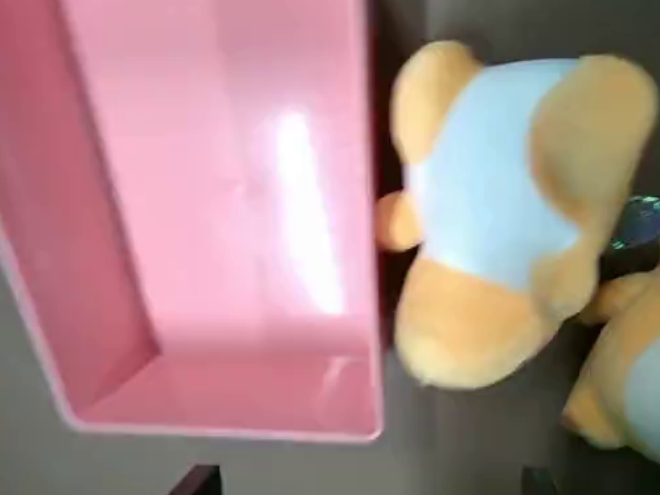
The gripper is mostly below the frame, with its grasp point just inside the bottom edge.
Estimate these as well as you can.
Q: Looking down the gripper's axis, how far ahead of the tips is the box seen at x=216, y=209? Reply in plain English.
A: The approach-axis offset between the TCP and the box is 259 mm.
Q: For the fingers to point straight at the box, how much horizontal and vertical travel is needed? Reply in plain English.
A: The horizontal and vertical correction to target the box is 142 mm left and 97 mm up.
